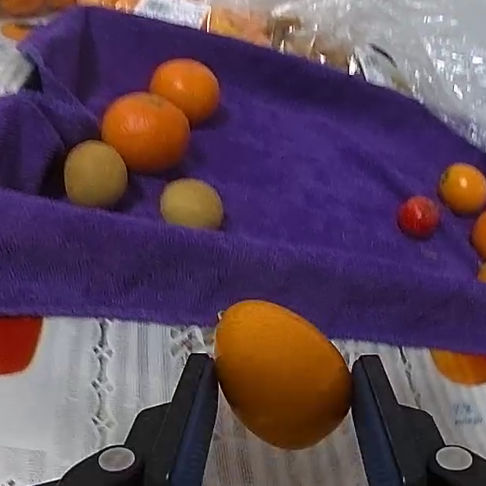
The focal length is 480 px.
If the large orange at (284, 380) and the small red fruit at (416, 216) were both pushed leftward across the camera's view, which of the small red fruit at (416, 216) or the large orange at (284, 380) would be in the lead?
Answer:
The large orange.
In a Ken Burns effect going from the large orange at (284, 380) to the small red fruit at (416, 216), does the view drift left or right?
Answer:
Right.
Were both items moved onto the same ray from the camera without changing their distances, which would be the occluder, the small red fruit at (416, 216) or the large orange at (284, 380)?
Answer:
The large orange.
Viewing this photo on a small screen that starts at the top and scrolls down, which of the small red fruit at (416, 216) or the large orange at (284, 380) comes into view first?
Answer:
The small red fruit.
